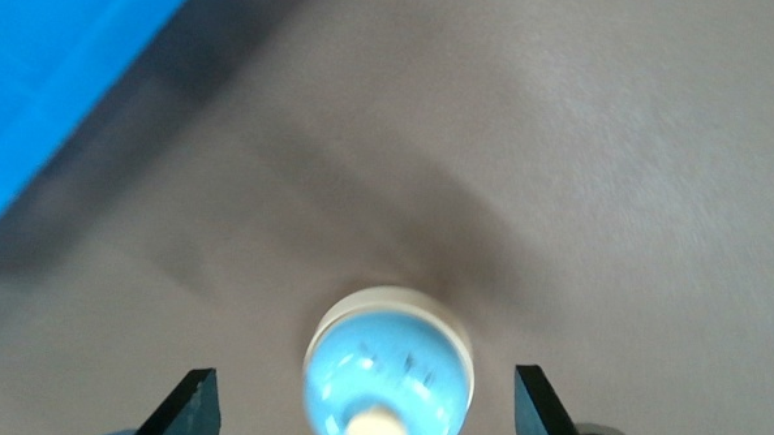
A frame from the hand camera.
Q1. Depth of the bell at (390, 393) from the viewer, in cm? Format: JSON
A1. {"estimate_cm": 16.0}

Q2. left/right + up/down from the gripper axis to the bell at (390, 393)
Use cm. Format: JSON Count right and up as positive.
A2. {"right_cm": 0.8, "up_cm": -0.4}

